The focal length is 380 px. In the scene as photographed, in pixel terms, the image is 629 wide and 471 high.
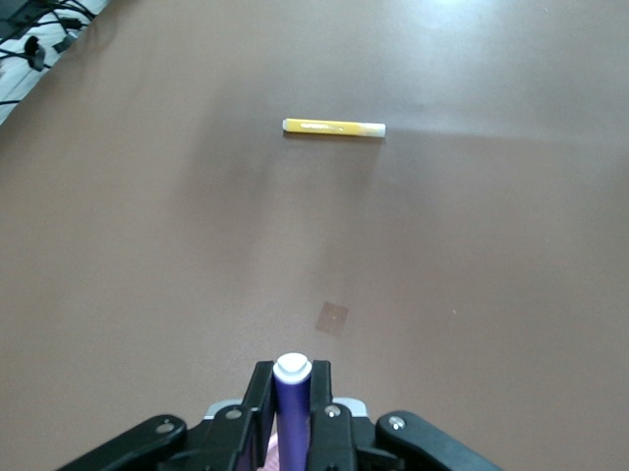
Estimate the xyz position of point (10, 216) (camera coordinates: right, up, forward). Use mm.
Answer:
(-343, 26, 422)

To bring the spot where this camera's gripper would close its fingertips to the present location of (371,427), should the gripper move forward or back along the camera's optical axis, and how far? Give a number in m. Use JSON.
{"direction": "back", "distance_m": 0.048}

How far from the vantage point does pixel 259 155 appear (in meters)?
0.480

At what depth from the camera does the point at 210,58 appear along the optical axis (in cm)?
61.0

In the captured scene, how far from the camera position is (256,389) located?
0.453 ft

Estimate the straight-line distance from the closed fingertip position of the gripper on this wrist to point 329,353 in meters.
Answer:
0.179

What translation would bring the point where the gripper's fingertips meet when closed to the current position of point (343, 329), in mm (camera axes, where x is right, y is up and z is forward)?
(34, -20, 186)

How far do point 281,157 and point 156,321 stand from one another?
9.57 inches

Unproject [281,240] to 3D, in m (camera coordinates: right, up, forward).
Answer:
(-0.038, -0.001, 0.406)

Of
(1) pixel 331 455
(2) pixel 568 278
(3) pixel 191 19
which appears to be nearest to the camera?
(1) pixel 331 455

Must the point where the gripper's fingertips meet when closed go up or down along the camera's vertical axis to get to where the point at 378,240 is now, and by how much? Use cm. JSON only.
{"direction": "up", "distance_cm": 6.1}

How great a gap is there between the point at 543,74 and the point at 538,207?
28.9 cm

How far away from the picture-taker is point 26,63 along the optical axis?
1.864 ft

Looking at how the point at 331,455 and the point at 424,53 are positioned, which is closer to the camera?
the point at 331,455

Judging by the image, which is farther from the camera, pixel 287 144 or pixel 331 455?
pixel 287 144

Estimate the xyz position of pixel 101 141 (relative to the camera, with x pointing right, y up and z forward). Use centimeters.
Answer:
(-28.2, 12.8, 49.4)

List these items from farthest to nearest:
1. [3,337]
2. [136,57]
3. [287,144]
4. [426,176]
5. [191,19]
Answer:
[191,19], [136,57], [287,144], [426,176], [3,337]

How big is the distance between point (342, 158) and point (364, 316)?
0.213 meters

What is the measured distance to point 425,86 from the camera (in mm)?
567

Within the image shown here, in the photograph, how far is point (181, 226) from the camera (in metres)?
0.416

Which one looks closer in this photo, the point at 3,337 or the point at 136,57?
the point at 3,337

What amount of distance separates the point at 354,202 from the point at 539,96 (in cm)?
35.0

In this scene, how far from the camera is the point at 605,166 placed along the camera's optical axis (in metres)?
0.473

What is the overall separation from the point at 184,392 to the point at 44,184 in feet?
1.038

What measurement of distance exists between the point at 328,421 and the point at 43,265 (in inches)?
15.55

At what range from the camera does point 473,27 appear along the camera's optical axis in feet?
2.203

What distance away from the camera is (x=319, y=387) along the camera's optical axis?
0.455ft
